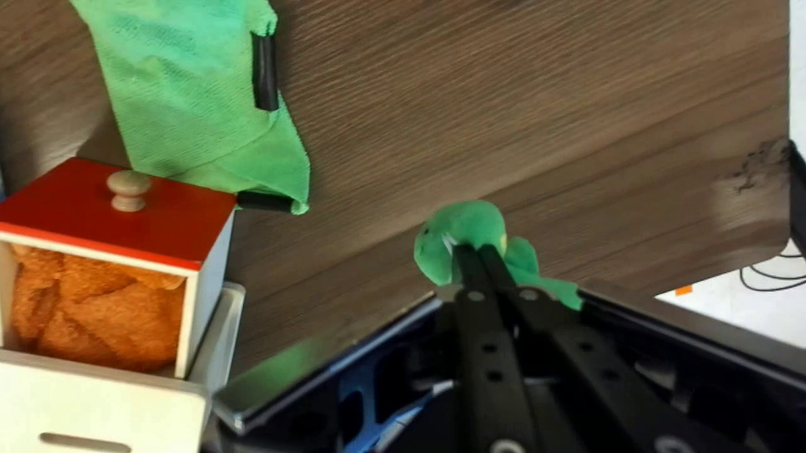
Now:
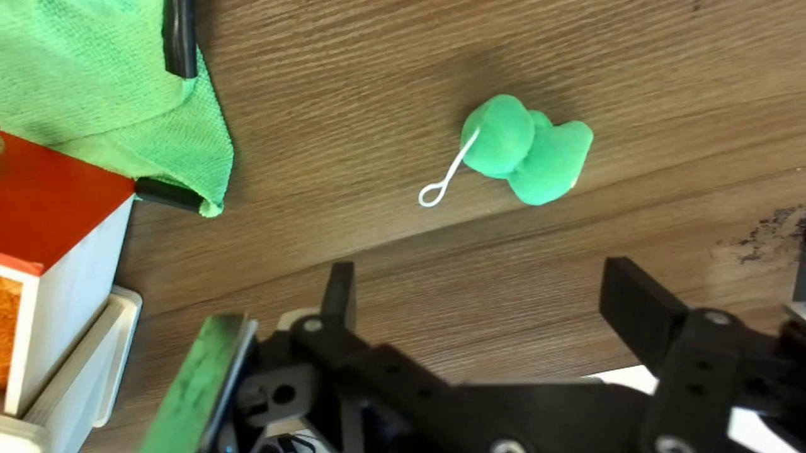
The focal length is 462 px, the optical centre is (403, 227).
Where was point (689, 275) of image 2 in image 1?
[695, 209]
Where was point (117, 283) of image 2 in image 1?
[226, 278]
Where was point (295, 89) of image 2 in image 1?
[352, 105]
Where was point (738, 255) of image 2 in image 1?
[734, 186]
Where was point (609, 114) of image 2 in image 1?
[605, 86]
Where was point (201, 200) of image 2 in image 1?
[292, 202]
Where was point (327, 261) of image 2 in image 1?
[390, 238]
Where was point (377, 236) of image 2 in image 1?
[428, 212]
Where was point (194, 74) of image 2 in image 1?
[276, 106]
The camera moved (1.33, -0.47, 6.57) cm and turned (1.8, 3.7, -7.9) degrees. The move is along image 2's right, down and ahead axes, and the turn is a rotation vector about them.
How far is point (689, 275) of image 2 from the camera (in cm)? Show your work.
Same point in image 1: (695, 209)
Lens distortion: small
With the camera's turn undone = (695, 209) rotated by (-1.8, -3.7, 7.9) degrees = (654, 261)
Disparity in x = 654 - 689 = -35 px
Pixels from centre = 654 - 403 = 251 px
Depth = (focal length * move right - pixels from centre * move ahead) / disparity = (462 * 1.33 - 251 * 6.57) / (-35) = (614.46 - 1649.07) / (-35) = -1034.61 / (-35) = 29.6 cm
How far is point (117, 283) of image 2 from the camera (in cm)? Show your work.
Same point in image 1: (226, 278)
Lens distortion: small
With the camera's turn undone = (226, 278) rotated by (-1.8, -3.7, 7.9) degrees = (184, 267)
Disparity in x = 184 - 117 = 67 px
Pixels from centre = 184 - 403 = -219 px
Depth = (focal length * move right - pixels from centre * move ahead) / disparity = (462 * 1.33 - (-219) * 6.57) / 67 = (614.46 - (-1438.83)) / 67 = 2053.29 / 67 = 30.6 cm
